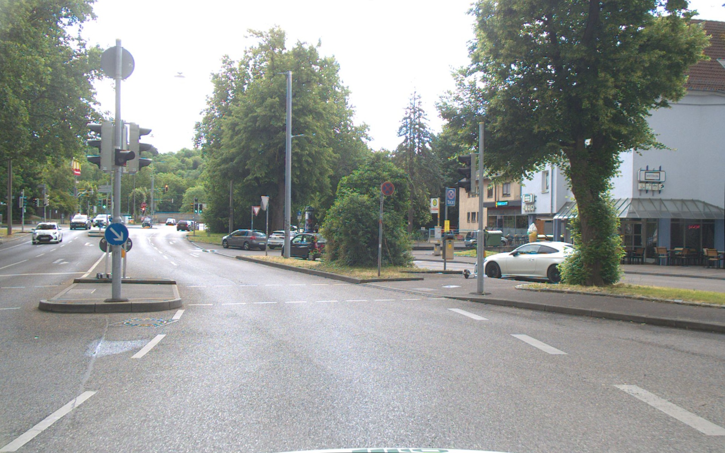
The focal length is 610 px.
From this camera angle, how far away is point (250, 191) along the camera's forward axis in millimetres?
54052

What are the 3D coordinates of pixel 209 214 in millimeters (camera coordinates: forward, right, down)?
(77778, -20271, -946)

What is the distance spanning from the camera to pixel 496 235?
167 feet

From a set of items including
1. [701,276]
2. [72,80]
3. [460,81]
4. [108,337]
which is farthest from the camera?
[72,80]

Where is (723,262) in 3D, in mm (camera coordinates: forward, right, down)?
(32932, 19178, 2022)

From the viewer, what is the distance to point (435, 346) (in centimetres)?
818

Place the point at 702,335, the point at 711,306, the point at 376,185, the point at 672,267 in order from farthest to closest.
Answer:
the point at 672,267 > the point at 376,185 > the point at 711,306 > the point at 702,335

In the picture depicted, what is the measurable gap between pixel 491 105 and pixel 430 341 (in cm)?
873

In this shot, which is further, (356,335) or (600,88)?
(600,88)

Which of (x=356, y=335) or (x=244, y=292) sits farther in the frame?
(x=244, y=292)

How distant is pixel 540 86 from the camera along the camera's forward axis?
1620cm

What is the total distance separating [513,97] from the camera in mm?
15064

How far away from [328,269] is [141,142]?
36.3ft

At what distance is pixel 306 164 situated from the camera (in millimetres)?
51429

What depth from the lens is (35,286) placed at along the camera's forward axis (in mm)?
15369

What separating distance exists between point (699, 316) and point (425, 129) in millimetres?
53080

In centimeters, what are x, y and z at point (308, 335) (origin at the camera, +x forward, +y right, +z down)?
(894, -88, 157)

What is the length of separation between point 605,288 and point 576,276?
1.74 metres

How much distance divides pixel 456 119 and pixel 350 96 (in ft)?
198

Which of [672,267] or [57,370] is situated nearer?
[57,370]

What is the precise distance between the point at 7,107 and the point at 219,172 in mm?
27798

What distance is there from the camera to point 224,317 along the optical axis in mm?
10631

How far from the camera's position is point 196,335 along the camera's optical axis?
870 centimetres
